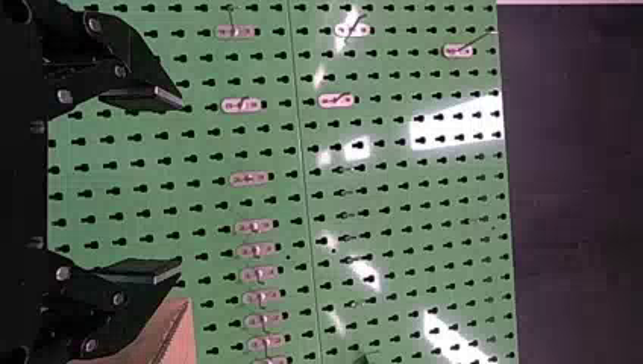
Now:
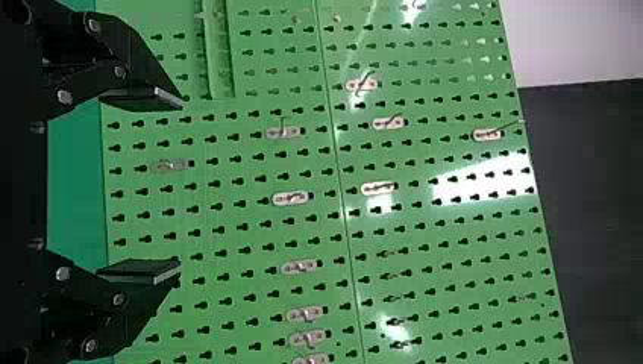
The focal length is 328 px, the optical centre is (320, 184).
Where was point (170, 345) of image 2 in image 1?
hidden
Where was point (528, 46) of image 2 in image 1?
out of view
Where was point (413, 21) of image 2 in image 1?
out of view
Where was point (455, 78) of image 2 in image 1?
out of view
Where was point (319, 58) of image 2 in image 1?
out of view
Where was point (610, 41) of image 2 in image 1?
out of view
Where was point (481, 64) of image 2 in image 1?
out of view
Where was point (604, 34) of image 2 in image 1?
out of view
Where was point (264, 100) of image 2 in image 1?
out of view
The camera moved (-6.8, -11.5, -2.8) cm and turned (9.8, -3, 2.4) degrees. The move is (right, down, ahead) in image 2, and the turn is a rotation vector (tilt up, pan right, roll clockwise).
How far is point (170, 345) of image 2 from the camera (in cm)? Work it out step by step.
In image 1: hidden, so can't triangulate
Depth ~ 64.3 cm
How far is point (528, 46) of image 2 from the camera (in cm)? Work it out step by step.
In image 1: out of view, so can't triangulate
Depth ~ 116.8 cm
